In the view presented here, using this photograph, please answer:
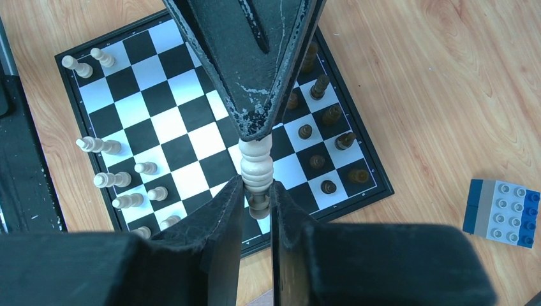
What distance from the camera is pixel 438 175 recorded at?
0.331m

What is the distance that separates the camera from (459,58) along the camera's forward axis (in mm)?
342

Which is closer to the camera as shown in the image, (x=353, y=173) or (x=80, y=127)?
(x=353, y=173)

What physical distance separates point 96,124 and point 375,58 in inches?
14.02

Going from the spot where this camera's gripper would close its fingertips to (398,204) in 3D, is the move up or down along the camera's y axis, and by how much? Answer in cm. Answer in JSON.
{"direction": "down", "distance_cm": 4.7}

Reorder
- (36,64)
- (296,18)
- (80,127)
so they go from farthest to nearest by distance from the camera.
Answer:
(36,64), (80,127), (296,18)

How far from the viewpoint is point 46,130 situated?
0.354m

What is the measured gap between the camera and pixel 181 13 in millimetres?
92

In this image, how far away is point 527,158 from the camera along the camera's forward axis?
329 millimetres

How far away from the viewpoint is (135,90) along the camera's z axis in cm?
33.2

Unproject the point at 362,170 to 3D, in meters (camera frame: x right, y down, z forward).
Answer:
(0.098, 0.020, 0.284)

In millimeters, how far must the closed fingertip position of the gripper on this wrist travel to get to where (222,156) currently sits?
179

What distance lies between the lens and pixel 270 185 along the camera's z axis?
0.134 metres

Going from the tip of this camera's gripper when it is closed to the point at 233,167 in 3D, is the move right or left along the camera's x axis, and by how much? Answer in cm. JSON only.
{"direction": "left", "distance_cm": 3.4}

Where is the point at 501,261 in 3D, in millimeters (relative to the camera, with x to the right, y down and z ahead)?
(275, 130, 320)

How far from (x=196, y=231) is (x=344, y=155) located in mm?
264

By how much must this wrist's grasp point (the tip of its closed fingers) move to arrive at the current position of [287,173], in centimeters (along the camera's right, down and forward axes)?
(2.9, 0.7, 16.8)

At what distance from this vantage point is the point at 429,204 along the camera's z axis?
1.078 feet

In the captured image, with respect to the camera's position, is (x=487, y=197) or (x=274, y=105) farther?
(x=487, y=197)

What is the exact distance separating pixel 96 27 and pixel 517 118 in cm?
55.3

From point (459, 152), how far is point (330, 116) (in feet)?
0.570

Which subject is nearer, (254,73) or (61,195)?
(254,73)

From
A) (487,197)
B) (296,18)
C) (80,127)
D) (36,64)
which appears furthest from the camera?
(36,64)

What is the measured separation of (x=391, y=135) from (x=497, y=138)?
0.129m

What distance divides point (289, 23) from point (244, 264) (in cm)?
30.0

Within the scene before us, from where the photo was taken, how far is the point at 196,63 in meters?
0.333

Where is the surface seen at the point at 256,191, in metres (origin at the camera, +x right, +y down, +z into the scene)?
(-0.005, 0.020, 0.135)
